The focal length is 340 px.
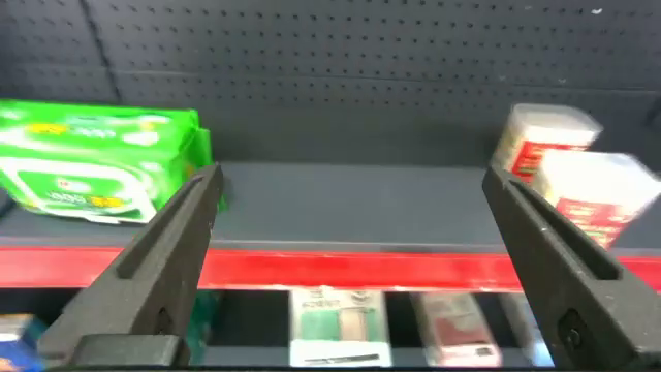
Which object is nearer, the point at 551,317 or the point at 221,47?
the point at 551,317

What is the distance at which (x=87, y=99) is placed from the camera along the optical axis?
519 mm

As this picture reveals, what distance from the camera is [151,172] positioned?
0.272 metres

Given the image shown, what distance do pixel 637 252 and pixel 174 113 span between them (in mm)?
453

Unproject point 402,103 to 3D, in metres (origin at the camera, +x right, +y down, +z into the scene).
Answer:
(0.111, -0.141, 0.539)

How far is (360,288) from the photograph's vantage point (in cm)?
32.9

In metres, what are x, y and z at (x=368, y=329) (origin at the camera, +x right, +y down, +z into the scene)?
(0.063, 0.238, 0.598)

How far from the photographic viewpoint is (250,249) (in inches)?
12.47

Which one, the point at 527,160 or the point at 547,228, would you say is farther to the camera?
the point at 527,160

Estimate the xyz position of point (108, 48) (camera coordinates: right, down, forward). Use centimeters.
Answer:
(-31.6, -20.5, 47.7)

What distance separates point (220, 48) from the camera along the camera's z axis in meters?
0.481

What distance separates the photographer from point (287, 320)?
66.4 cm

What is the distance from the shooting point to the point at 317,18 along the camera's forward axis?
465 mm

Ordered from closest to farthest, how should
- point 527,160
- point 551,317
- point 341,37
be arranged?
point 551,317
point 527,160
point 341,37

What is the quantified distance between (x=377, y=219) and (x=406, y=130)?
7.85 inches

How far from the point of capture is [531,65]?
1.680 ft

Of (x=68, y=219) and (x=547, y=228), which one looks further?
(x=68, y=219)

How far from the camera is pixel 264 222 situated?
13.36 inches

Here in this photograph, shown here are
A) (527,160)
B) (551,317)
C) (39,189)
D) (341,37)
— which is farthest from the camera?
(341,37)

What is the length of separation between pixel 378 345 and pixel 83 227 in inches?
18.79

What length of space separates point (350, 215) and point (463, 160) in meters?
0.192

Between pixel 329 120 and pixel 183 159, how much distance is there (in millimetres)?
272

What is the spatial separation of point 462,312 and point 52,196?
66.3cm
